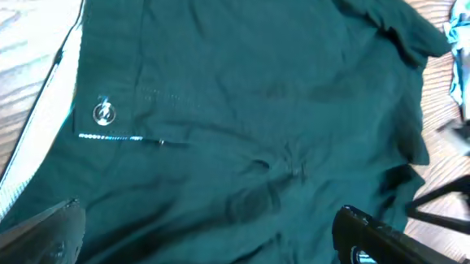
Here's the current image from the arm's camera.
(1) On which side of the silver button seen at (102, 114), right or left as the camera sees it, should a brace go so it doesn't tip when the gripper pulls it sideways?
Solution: right
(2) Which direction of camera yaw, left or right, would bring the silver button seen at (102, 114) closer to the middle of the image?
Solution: left
